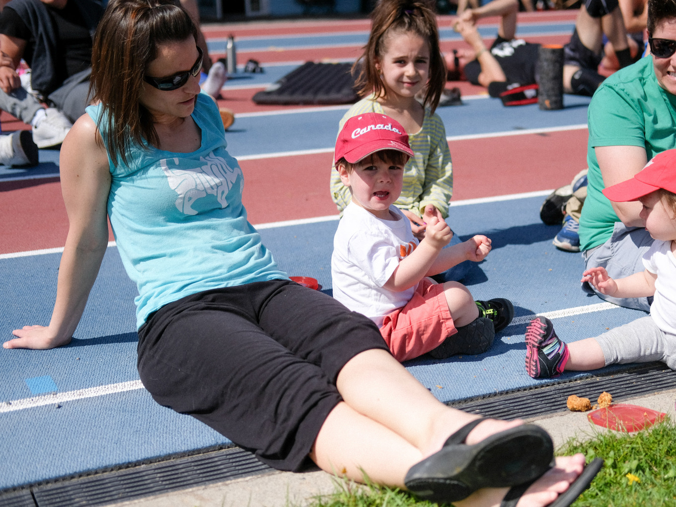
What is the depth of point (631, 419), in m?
2.93
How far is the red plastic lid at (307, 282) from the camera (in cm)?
410.5
